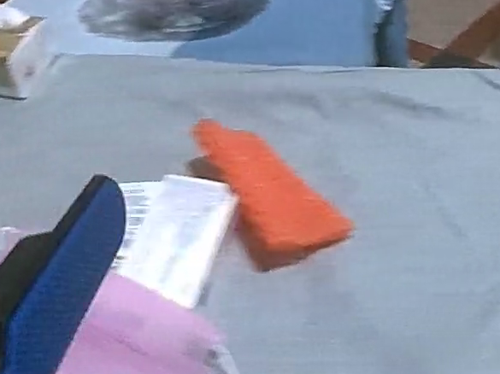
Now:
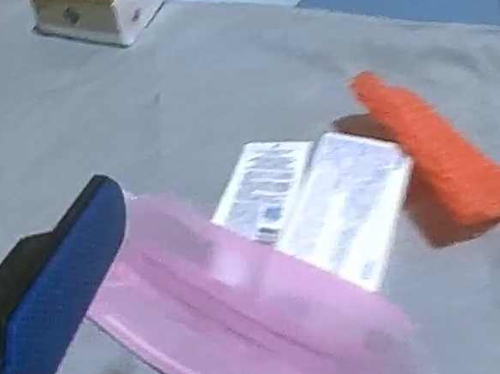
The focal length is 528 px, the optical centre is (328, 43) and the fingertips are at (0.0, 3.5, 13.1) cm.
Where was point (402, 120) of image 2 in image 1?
[231, 162]
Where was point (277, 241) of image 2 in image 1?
[121, 266]
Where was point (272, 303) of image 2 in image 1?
[113, 316]
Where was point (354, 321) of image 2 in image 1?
[173, 332]
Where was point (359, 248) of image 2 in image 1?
[179, 272]
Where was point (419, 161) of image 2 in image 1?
[242, 198]
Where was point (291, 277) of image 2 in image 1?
[127, 295]
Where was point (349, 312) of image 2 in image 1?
[169, 325]
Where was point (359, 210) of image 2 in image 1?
[184, 240]
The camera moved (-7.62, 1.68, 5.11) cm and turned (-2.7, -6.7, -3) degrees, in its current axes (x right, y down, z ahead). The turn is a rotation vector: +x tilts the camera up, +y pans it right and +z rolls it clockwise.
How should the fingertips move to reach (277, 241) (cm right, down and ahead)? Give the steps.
In image 1: (121, 266)
Lens distortion: too large to triangulate
Estimated depth: about 25.8 cm
Right of the camera: about -2.6 cm
Down from the camera: about 10.2 cm
From the fingertips = (right, down, depth) - fingertips = (-2.6, 10.2, 25.8) - (0.0, 3.5, 13.1) = (-2.6, 6.7, 12.7) cm
If I closed now, would that point be between the fingertips? no
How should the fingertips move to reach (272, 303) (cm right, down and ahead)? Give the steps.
In image 1: (113, 316)
Lens distortion: too large to triangulate
Estimated depth: about 22.8 cm
Right of the camera: about -2.7 cm
Down from the camera: about 12.4 cm
From the fingertips = (right, down, depth) - fingertips = (-2.7, 12.4, 22.8) - (0.0, 3.5, 13.1) = (-2.7, 8.9, 9.7) cm
If I closed now, would that point be between the fingertips? no
